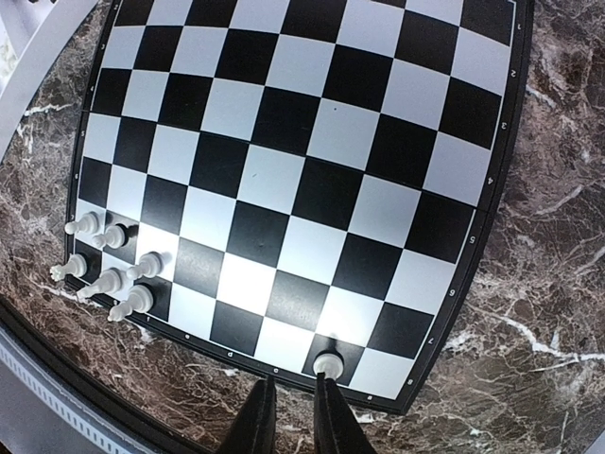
gripper tip distance to the chessboard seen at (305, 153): 12 centimeters.
the small white plastic pawn seen at (139, 302) horizontal side vs hand: Left.
the small white plastic pawn seen at (139, 302) along-axis offset from the gripper tips: 9 centimeters.
